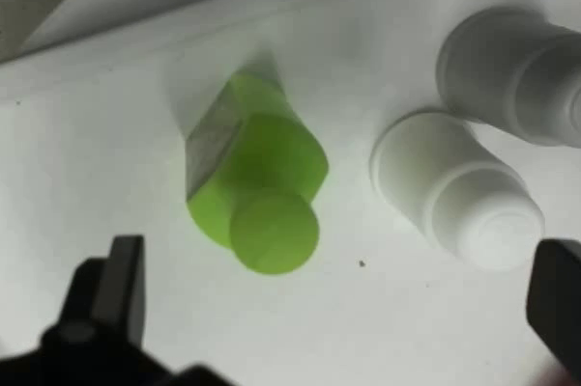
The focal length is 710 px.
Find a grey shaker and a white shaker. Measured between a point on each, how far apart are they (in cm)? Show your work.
Grey shaker: pixel (538, 79), depth: about 21.4 cm
White shaker: pixel (455, 188), depth: about 22.5 cm
Difference in the image plane: about 3.9 cm
Depth difference = 22.5 - 21.4 = 1.1 cm
Straight-line distance = sqrt(difference in the image plane^2 + depth difference^2) = sqrt(3.9^2 + 1.1^2) = 4.1 cm
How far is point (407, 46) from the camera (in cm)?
26.7
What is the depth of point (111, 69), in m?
0.265
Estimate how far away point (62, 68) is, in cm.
24.8
